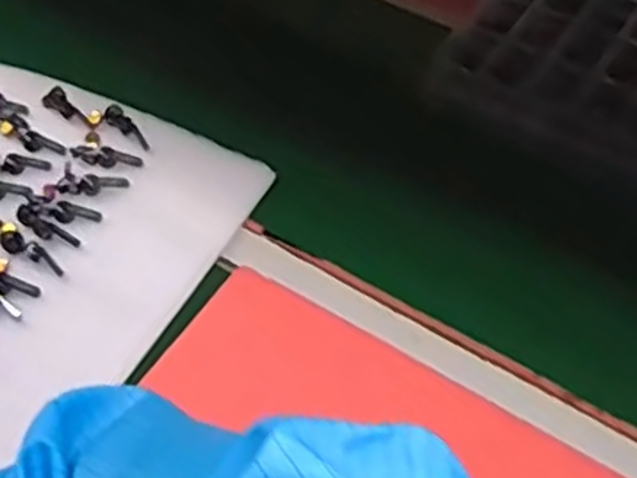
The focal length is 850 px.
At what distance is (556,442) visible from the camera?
541 mm

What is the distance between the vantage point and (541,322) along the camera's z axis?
717mm

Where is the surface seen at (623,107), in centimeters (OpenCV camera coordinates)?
(22.6, -9.9, 67.3)

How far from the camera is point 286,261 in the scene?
0.595 meters

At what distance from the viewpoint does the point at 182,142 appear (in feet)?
2.106

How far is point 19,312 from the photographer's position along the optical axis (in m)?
0.538

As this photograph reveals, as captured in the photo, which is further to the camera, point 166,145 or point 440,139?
point 440,139

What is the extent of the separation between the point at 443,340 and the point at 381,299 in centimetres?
5.1

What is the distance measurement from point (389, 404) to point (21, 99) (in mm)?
368

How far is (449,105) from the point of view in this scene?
70.2 cm

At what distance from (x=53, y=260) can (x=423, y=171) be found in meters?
0.319

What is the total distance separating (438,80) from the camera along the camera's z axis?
704 millimetres

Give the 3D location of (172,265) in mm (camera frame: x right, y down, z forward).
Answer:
(-102, 19, 579)

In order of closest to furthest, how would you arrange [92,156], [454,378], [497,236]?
1. [454,378]
2. [92,156]
3. [497,236]

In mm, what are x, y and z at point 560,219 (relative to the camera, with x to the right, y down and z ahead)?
(185, -15, 690)

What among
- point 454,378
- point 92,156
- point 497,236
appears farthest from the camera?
point 497,236

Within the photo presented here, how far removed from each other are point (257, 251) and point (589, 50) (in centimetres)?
32.2

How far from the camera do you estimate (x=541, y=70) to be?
0.688 m

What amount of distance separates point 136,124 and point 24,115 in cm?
8.9

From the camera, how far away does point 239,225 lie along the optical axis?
612 mm

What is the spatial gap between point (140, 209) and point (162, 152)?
5.8 cm

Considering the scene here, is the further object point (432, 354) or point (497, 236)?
point (497, 236)
